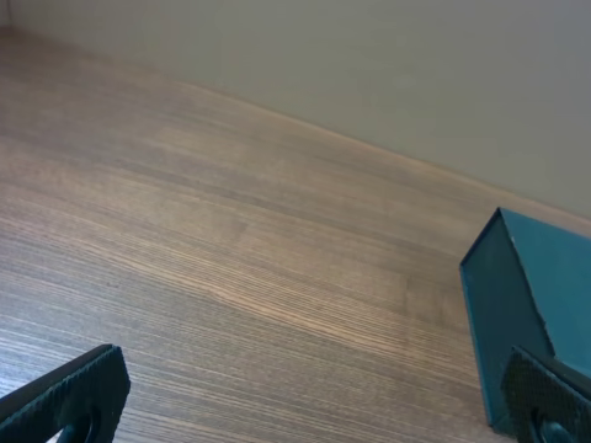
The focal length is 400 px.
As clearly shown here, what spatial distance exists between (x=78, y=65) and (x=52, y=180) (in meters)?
0.286

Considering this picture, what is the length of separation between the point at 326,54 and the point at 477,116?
23.5 centimetres

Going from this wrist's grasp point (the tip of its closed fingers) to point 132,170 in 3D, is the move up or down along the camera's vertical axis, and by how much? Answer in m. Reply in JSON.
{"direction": "up", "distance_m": 0.086}

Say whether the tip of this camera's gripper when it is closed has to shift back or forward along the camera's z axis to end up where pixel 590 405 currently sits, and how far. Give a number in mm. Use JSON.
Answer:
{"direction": "back", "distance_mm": 31}

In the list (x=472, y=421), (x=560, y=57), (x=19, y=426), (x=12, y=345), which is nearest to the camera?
(x=19, y=426)

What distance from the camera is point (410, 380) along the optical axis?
0.293m

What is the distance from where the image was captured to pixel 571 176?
1.909 ft

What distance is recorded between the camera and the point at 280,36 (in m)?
0.563

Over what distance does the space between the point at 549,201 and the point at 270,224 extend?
478mm

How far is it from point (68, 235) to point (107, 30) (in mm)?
422

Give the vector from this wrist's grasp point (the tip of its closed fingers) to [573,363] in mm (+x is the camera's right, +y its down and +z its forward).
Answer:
(166, 54, 139)

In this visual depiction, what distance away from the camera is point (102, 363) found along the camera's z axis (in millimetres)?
88

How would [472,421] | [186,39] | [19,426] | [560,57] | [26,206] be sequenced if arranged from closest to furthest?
[19,426] → [472,421] → [26,206] → [560,57] → [186,39]

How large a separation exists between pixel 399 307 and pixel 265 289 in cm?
12.1

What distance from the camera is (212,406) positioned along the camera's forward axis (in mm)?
246

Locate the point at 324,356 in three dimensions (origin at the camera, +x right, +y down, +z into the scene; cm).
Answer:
(2.2, 9.9, 29.3)

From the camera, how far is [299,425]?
9.81 inches

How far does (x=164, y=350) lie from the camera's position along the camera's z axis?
26.8cm

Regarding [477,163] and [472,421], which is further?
[477,163]

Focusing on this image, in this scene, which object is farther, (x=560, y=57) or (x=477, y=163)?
(x=477, y=163)

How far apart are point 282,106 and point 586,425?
1.954 feet

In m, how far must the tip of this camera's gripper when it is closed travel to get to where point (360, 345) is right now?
0.228

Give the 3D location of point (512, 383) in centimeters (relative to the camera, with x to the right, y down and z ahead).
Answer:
(5.1, 3.8, 8.9)

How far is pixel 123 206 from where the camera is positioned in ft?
1.209

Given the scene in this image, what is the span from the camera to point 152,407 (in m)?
0.238

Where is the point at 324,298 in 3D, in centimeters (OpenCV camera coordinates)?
(2.5, 6.5, 33.9)

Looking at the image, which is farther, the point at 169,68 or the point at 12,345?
the point at 169,68
